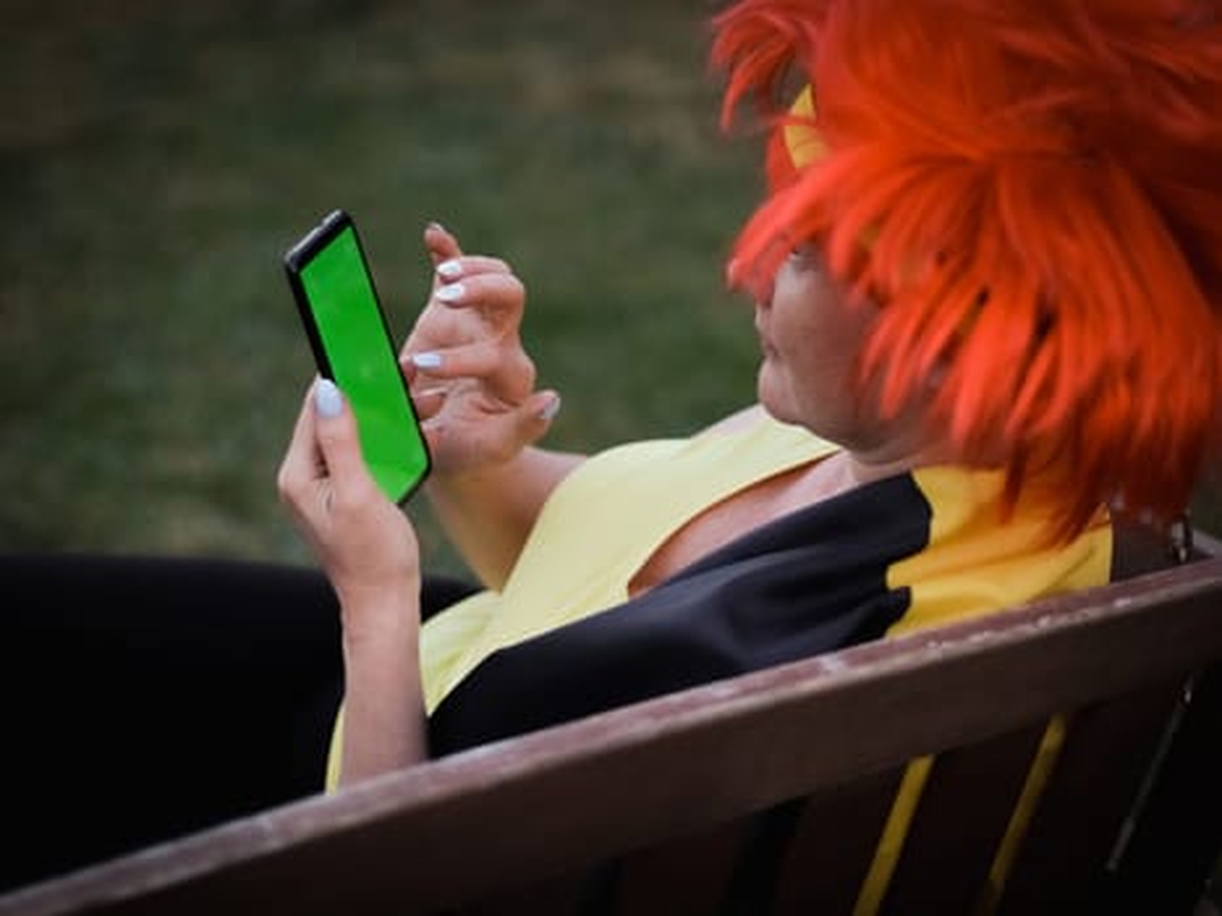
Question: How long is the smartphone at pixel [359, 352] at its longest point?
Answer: 0.5 feet

